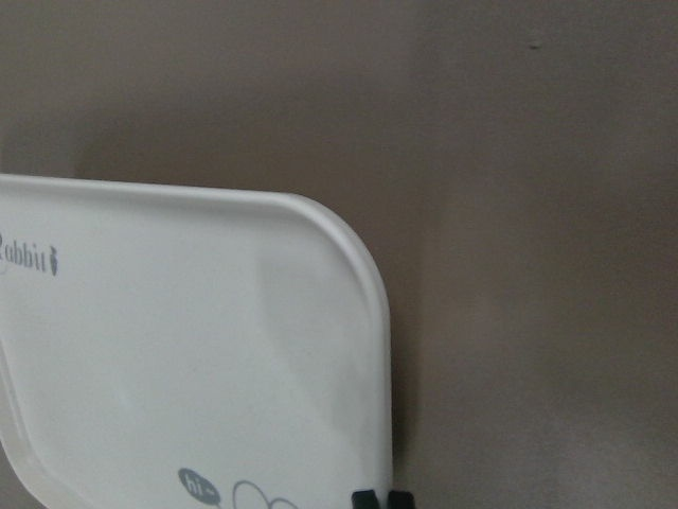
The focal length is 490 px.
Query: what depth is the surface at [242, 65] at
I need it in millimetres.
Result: 251 mm
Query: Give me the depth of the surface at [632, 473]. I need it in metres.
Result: 0.208 m
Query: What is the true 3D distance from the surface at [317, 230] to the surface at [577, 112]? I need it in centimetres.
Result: 11.2 cm
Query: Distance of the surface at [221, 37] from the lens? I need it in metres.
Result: 0.253 m
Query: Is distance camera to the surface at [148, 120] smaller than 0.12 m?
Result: no
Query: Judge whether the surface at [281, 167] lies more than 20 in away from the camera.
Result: no
